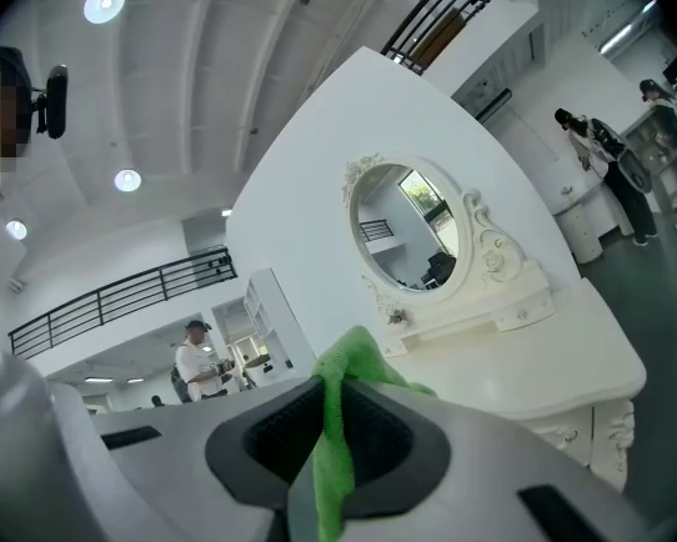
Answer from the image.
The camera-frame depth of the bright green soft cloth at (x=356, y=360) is 0.11 m.
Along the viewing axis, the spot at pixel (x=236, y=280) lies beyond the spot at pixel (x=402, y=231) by 3.02 m.
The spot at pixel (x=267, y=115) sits 3.98 m from the camera.
